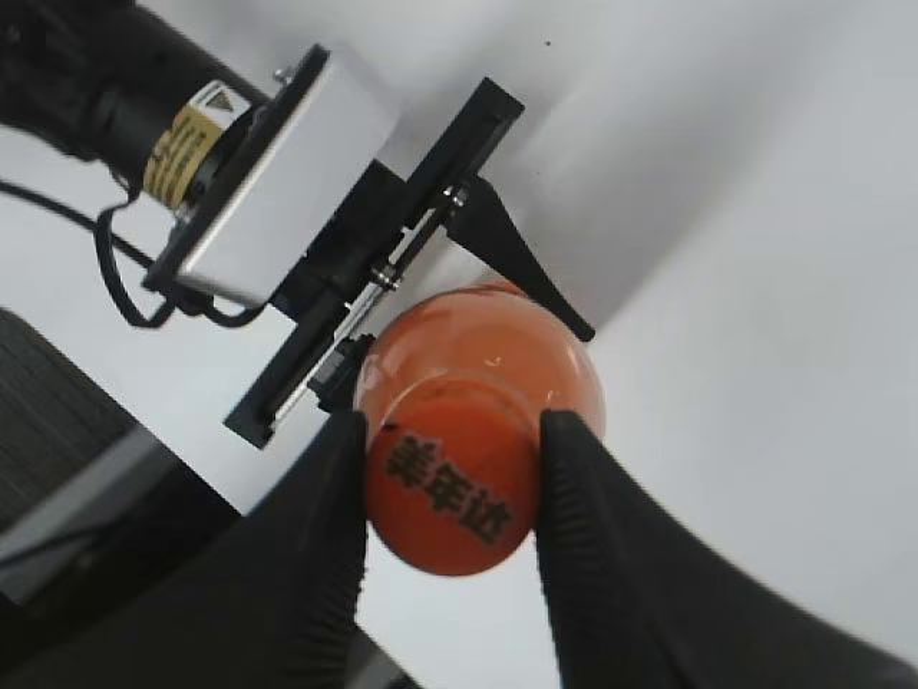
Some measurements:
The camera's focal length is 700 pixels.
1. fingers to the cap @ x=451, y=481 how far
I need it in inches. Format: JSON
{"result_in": 0.5}
